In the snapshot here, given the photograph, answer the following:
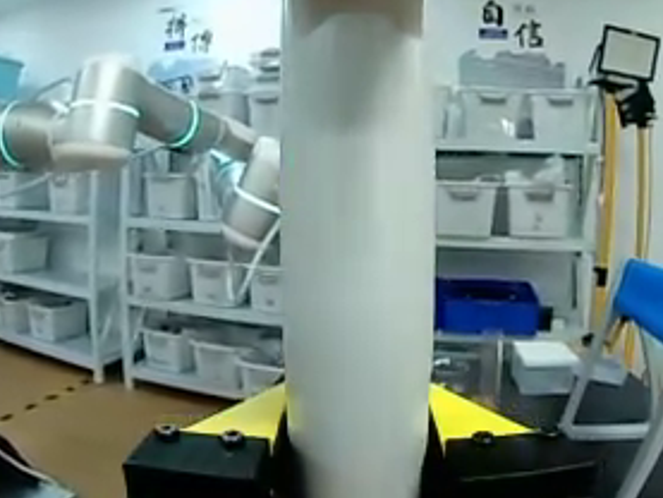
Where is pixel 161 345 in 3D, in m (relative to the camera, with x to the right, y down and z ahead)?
(-0.926, 0.537, 2.620)

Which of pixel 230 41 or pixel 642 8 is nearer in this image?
pixel 642 8

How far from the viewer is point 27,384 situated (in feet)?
8.097

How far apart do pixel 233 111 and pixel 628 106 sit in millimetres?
1903

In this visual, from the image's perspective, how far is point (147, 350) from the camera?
105.52 inches

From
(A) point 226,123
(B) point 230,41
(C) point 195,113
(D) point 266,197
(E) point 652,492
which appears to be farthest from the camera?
(B) point 230,41

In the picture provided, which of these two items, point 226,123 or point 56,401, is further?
point 56,401

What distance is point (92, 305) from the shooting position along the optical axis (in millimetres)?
2638

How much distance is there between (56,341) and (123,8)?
231.9 cm

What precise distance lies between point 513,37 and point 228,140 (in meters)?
2.094

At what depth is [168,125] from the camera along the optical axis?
0.895 metres

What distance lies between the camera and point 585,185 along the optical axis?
7.481ft

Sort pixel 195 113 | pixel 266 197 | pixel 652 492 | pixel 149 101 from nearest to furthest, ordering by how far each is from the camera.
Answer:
pixel 652 492 < pixel 266 197 < pixel 149 101 < pixel 195 113

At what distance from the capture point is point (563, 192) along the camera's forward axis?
1.939m

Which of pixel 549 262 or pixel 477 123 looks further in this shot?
pixel 549 262

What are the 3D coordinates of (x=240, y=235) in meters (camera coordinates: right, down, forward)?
(-0.140, -0.019, 0.768)

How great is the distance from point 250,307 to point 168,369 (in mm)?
652

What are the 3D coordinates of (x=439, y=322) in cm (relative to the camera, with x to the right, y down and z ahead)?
(45.2, 31.3, 209.5)

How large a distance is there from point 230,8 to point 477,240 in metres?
2.105

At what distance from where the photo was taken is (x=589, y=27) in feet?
7.768

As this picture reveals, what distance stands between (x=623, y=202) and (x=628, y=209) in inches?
1.89

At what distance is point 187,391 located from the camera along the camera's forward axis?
2.693m

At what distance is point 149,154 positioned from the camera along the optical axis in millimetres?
2898
